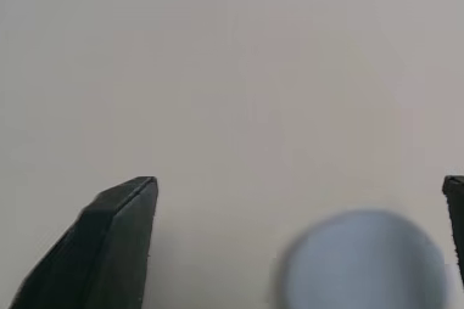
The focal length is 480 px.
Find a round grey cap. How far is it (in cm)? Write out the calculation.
Location: (365, 288)
Edge pixels: (276, 278), (446, 301)
Size in the image = √((446 - 276)² + (301 - 278)²) = 172 px
Physical size ≈ 5.0 cm
Depth = focal length · physical size / size in the image = 480 · 5.0 / 172 = 14.0 cm
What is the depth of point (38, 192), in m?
0.207
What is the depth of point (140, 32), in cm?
25.0
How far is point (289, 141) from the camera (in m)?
0.180
